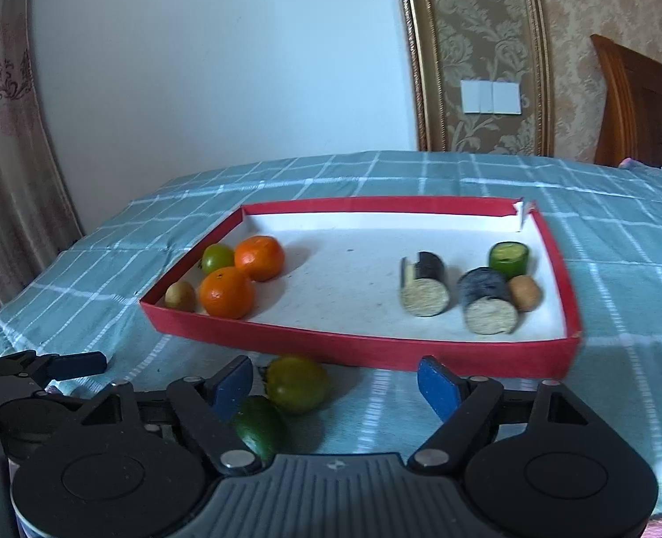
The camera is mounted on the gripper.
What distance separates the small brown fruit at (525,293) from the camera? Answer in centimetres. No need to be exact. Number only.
20
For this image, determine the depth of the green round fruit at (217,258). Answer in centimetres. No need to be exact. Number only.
29
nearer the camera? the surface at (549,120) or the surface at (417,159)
surface at (417,159)
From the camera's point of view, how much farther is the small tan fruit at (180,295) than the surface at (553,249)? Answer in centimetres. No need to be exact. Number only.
4
